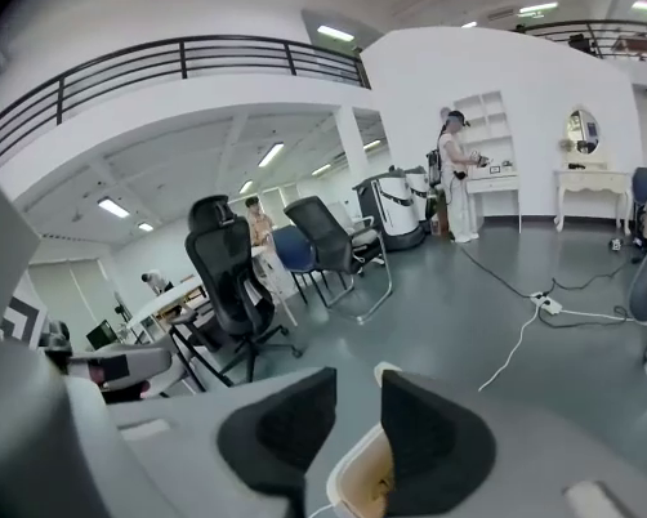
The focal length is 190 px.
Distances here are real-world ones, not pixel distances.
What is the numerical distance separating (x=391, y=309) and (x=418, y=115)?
10.648 ft

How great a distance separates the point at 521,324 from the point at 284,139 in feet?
16.48

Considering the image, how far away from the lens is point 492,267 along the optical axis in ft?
4.50

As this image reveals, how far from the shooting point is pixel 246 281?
119.7 centimetres

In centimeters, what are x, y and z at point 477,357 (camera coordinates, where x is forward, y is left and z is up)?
(73.8, -78.3, -51.3)

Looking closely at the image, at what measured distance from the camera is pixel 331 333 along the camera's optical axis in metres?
1.47

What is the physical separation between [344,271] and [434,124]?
2.98m

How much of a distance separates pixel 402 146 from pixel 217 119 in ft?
10.04

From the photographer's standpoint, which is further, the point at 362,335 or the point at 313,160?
the point at 313,160

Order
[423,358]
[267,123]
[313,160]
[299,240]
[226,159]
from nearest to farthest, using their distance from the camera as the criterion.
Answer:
[423,358]
[299,240]
[267,123]
[226,159]
[313,160]

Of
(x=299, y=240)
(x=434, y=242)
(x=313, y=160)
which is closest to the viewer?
(x=299, y=240)

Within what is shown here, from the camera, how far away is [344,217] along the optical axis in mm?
2543

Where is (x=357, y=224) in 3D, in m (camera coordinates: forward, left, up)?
(2.848, -0.499, 0.513)

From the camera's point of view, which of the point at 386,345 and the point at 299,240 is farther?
the point at 299,240

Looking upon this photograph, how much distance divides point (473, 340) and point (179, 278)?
767.2 cm

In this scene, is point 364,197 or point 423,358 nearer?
point 423,358

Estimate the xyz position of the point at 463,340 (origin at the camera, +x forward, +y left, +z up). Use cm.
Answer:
(88.0, -79.2, -47.2)

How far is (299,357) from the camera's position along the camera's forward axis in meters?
1.33

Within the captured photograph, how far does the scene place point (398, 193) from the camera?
238.1 cm

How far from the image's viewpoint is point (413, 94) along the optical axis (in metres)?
2.53

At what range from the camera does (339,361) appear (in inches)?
45.48

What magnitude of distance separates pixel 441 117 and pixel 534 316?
3078 millimetres

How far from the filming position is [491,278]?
1247 millimetres
